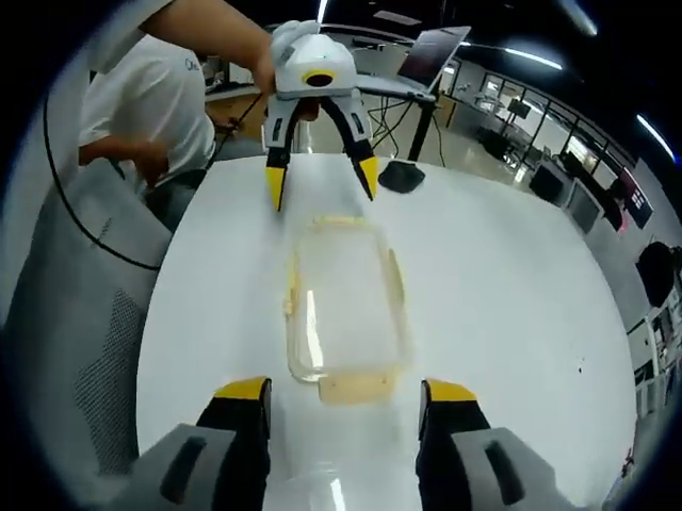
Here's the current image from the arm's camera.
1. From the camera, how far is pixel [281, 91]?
~0.160m
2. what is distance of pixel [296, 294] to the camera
~0.215m
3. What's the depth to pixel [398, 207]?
~0.323m
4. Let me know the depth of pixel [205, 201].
~0.284m
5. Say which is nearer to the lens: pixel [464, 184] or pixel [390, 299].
pixel [390, 299]
